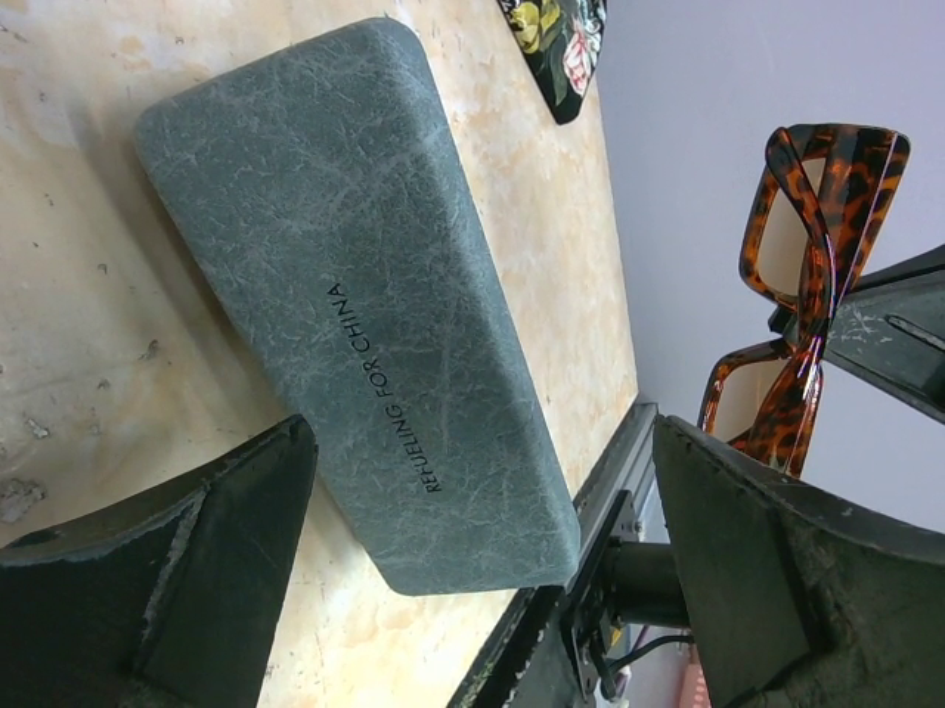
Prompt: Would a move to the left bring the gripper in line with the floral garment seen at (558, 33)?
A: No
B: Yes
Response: A

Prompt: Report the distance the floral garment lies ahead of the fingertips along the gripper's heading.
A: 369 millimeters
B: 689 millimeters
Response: A

